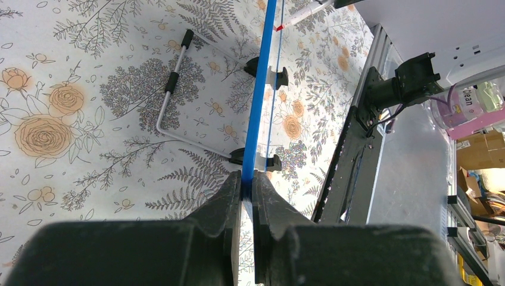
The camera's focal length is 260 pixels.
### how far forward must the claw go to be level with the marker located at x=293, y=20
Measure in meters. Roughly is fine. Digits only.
0.16

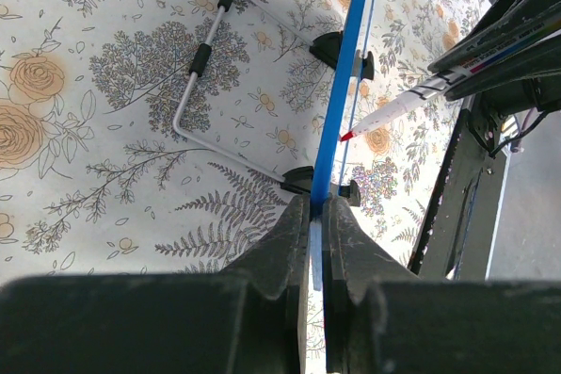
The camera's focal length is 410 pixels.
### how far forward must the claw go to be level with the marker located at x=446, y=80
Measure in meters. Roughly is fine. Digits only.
0.07

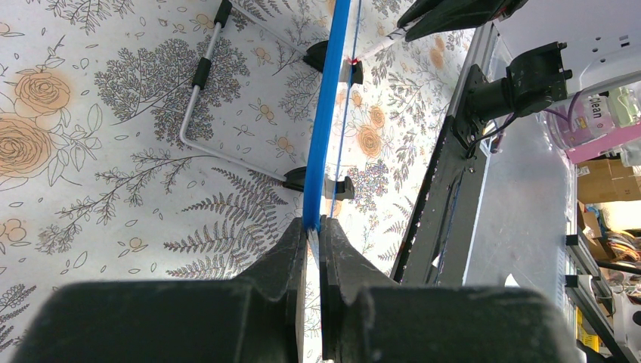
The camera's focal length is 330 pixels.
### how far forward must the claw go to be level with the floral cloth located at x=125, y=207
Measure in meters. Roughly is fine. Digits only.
0.05

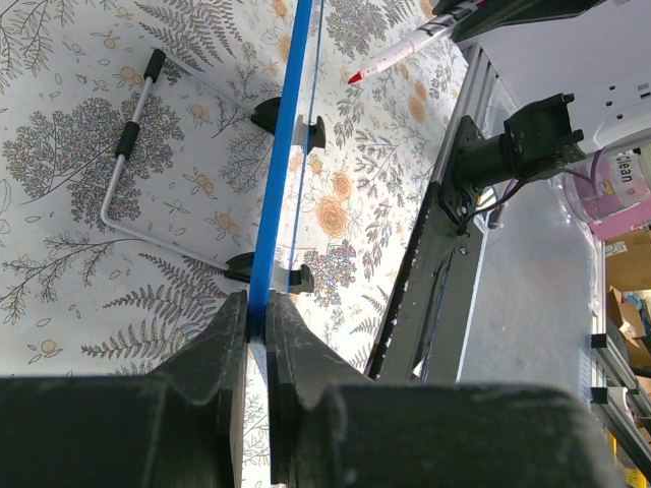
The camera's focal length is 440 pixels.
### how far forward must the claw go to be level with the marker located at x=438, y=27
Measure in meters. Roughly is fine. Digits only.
0.14

